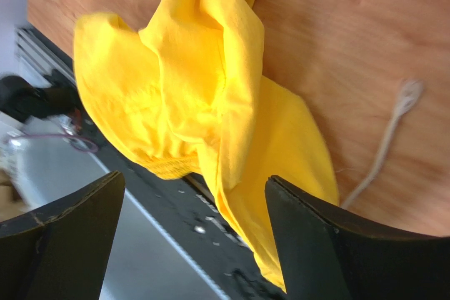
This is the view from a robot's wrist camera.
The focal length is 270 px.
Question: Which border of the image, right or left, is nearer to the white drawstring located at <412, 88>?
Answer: right

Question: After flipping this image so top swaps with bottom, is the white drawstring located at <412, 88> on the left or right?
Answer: right

